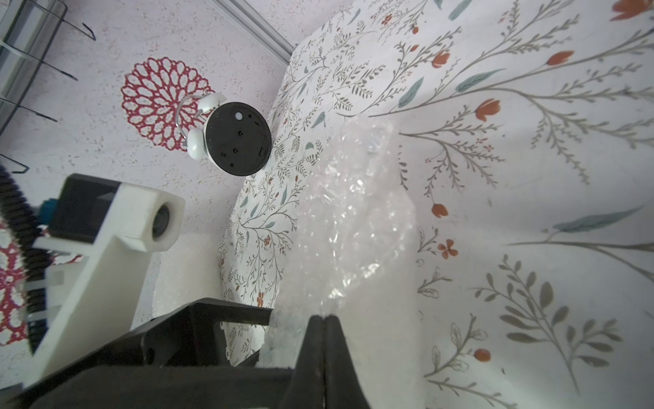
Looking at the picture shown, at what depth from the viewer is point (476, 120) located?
168 mm

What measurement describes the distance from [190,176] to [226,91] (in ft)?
0.66

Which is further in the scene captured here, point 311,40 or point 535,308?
point 311,40

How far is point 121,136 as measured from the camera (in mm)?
436

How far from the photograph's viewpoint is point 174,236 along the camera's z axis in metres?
0.12

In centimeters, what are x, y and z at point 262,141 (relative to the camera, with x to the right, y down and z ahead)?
(-11.6, -10.3, 43.0)

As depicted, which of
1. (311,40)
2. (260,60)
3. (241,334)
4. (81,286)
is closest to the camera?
(81,286)

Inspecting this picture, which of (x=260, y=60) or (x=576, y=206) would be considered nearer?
(x=576, y=206)

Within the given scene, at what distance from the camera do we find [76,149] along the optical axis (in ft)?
1.31

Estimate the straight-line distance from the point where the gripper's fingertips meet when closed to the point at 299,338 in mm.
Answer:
24

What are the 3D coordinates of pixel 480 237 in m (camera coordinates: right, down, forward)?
(0.098, 0.021, 0.143)

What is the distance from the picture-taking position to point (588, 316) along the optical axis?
103 millimetres

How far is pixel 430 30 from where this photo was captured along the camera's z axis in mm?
230

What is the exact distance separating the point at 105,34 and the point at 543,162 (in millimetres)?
634

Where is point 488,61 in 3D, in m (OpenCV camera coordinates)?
(0.126, -0.100, 0.175)

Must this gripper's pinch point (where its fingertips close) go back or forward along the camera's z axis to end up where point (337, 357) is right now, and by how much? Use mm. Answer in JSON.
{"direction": "back", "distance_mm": 24}

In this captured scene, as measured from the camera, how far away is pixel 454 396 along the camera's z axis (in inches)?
5.04

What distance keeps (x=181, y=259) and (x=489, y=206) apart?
440mm

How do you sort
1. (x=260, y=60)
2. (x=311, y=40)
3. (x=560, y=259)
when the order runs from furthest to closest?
(x=260, y=60) → (x=311, y=40) → (x=560, y=259)

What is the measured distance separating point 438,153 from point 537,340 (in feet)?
0.40

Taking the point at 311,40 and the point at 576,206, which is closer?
the point at 576,206

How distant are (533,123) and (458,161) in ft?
0.15

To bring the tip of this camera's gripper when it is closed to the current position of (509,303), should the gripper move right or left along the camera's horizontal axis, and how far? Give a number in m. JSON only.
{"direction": "right", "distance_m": 0.100}

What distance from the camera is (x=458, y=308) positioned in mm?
140

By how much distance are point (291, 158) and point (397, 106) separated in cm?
19.2

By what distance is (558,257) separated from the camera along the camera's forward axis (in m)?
0.12

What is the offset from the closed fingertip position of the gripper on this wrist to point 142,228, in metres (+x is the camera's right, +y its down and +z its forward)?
(-0.083, -0.039, 0.008)
